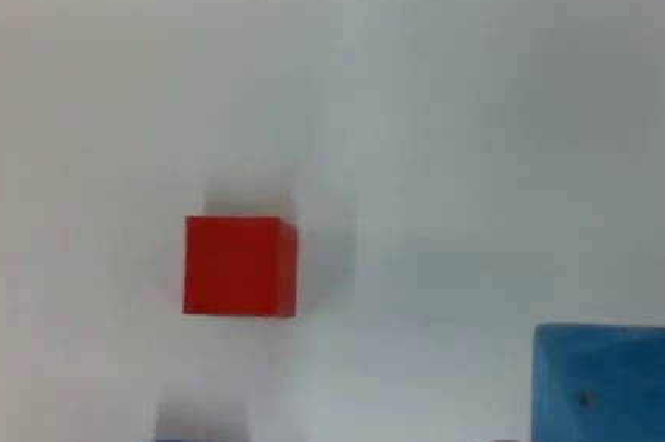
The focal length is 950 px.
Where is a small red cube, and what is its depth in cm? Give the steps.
Position in the image: (242, 265)
Opposite edges: (186, 266), (296, 266)
Apparent size = 296 - 186 = 110 px
True size ≈ 3.6 cm
Distance = focal length · true size / apparent size = 950 · 3.6 / 110 = 31.1 cm
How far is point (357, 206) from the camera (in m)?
0.323
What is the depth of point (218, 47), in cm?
33.5
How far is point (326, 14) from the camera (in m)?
0.333
